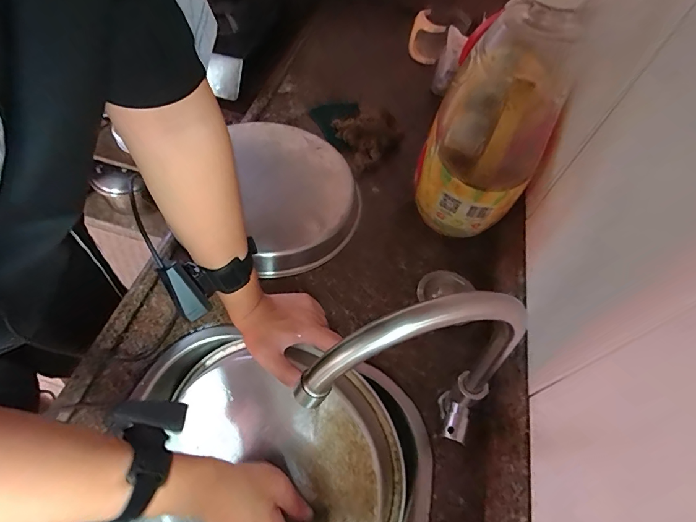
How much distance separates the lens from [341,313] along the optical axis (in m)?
0.54

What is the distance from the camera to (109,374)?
0.45 metres

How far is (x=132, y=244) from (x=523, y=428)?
1424 mm

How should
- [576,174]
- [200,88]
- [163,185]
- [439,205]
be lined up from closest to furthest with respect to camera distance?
[200,88] → [163,185] → [576,174] → [439,205]

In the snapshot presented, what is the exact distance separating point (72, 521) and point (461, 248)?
550mm

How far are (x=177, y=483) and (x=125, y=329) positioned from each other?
221 millimetres

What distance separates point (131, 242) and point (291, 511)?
130.5 centimetres

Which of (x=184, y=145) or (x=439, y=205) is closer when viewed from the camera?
(x=184, y=145)

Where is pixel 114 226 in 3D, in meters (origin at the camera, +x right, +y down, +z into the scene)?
(-0.831, -0.123, 1.355)

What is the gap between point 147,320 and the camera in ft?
1.62

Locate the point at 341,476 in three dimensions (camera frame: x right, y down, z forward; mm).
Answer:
(-8, 234, 433)

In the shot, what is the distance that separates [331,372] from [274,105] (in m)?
0.64

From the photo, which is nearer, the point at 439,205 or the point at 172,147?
the point at 172,147

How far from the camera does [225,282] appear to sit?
1.395ft

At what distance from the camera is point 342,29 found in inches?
37.57

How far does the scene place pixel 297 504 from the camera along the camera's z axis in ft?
1.36

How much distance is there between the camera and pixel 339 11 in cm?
96.9

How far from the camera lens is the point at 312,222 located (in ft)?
1.89

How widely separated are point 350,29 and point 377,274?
69.0 cm

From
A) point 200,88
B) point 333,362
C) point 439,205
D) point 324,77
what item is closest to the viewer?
point 333,362

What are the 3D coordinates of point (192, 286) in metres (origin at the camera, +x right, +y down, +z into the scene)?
(-0.169, 0.027, 0.421)

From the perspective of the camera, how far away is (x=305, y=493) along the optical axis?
1.439 ft

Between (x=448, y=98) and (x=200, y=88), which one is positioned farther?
(x=448, y=98)
